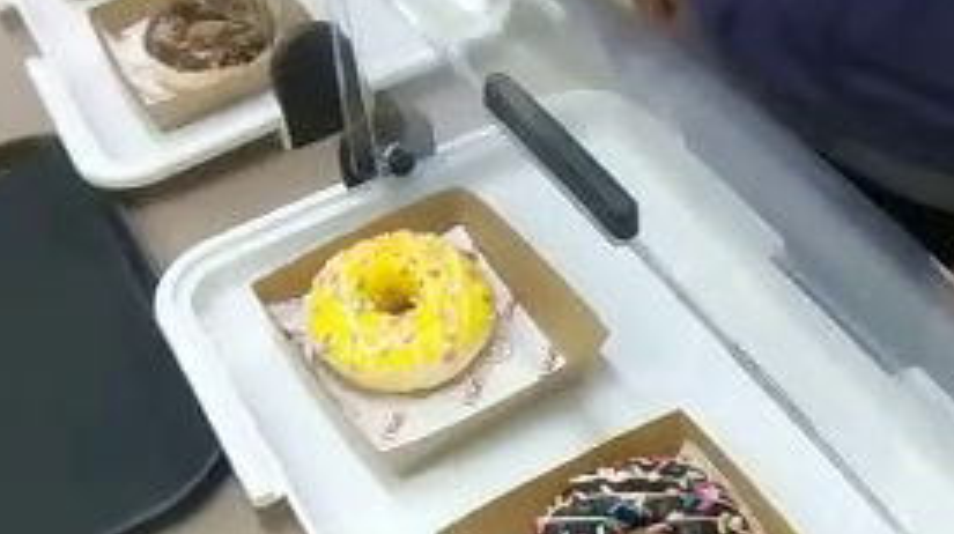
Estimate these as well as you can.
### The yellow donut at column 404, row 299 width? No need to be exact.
9 cm

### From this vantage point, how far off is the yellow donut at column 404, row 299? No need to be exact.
64 cm

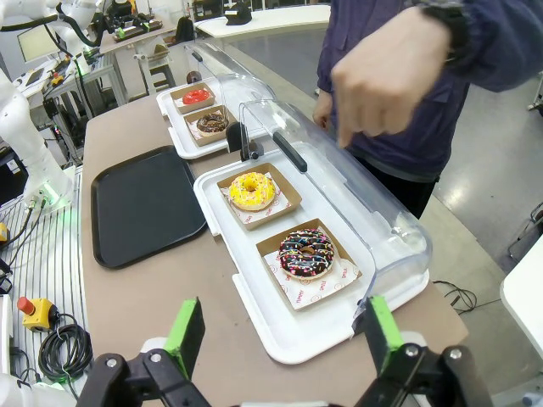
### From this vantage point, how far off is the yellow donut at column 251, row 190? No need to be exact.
65 cm

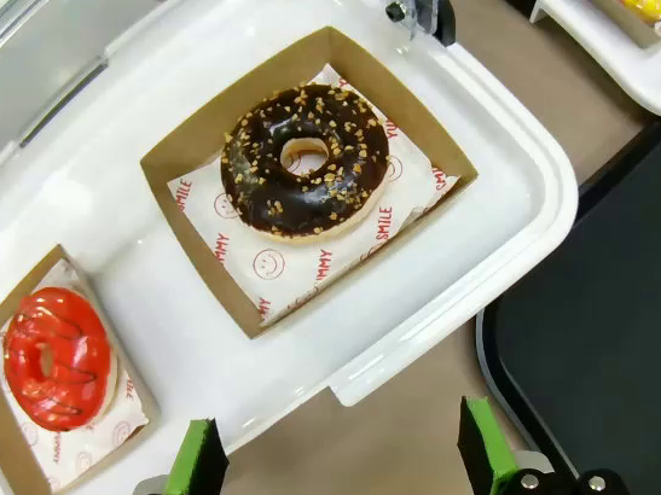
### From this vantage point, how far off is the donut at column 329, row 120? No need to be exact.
22 cm

